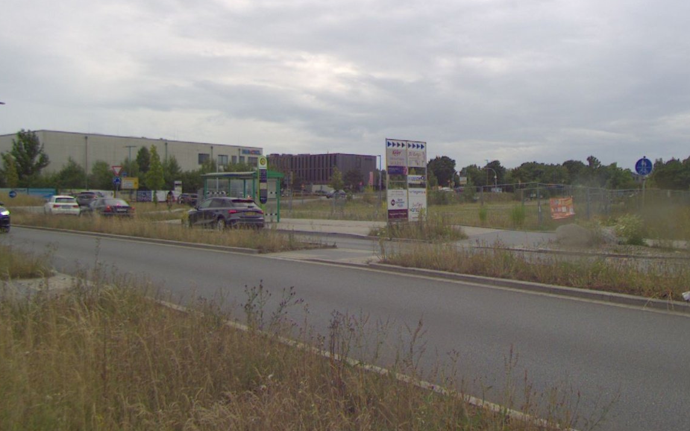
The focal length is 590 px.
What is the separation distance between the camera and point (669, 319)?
6787mm

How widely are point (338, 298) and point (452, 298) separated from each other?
1.61 metres

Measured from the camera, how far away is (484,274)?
9.81 m

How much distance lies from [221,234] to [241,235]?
1.36 meters

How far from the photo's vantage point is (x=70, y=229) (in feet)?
77.2

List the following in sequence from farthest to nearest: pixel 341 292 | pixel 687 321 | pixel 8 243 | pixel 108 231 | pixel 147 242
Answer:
pixel 108 231, pixel 147 242, pixel 8 243, pixel 341 292, pixel 687 321

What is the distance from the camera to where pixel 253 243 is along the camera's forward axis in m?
15.1

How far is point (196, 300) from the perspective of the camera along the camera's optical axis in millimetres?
8627

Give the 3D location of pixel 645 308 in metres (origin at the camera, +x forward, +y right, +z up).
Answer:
(7.44, 3.84, -1.14)

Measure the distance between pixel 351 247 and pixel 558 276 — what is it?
6583mm

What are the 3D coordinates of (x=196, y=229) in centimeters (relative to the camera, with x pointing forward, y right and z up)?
(1905, -467, -41)

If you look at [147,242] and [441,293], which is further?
[147,242]

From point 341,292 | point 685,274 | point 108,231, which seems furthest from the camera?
point 108,231

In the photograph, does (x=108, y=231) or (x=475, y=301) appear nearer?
(x=475, y=301)

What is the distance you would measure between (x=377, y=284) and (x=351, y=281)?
478 mm

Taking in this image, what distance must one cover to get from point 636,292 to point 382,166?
14026 millimetres

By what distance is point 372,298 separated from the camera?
8.47m

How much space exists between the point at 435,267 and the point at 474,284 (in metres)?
1.36

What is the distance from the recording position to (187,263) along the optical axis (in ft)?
42.0

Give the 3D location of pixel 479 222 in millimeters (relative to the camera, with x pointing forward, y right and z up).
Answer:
(24495, 5616, -275)

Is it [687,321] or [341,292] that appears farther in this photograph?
[341,292]

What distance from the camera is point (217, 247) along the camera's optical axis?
15.6 m

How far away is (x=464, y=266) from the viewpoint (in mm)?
10539
